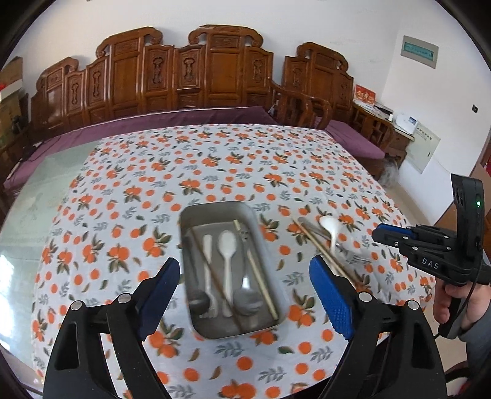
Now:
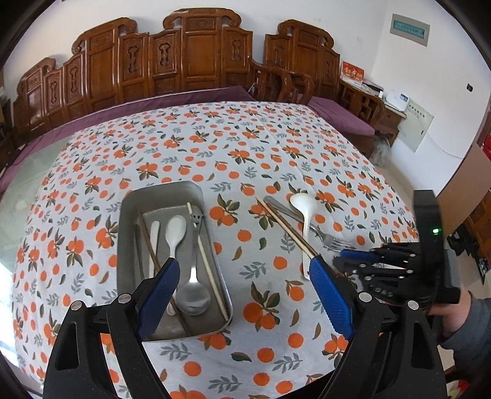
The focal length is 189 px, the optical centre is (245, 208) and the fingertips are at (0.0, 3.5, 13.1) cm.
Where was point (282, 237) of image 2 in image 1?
[315, 252]
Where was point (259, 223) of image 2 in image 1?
[295, 240]
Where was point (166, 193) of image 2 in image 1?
[218, 211]
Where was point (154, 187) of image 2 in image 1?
[207, 205]
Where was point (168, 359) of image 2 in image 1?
[223, 356]
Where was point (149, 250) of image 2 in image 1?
[204, 260]
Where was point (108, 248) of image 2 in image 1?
[158, 257]
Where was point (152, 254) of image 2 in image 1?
[208, 265]
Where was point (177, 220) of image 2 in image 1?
[229, 235]
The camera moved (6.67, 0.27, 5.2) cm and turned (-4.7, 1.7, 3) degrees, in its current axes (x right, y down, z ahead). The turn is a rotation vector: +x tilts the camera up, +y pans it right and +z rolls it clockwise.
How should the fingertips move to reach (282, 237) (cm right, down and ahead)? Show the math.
Same point in image 1: (315, 252)
Lens distortion: too large to triangulate
Estimated depth ≈ 29.2 cm
Right of the camera ≈ 5.9 cm
Down from the camera ≈ 4.5 cm
From the fingertips = (right, down, depth) − fingertips = (5.9, 4.5, 29.2) − (0.0, 3.5, 13.1) = (5.9, 1.0, 16.1) cm
Between the fingers? no
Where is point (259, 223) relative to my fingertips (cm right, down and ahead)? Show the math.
Same point in image 1: (295, 240)
Lens distortion: too large to triangulate
Estimated depth ≈ 30.5 cm
Right of the camera = (x − centre x) × depth ÷ focal length = (259 − 245) × 30.5 ÷ 189 = 2.3 cm
Down from the camera = (y − centre y) × depth ÷ focal length = (223 − 208) × 30.5 ÷ 189 = 2.4 cm
From the fingertips = (right, down, depth) − fingertips = (2.3, 2.4, 30.5) − (0.0, 3.5, 13.1) = (2.3, -1.1, 17.4) cm
Between the fingers? no
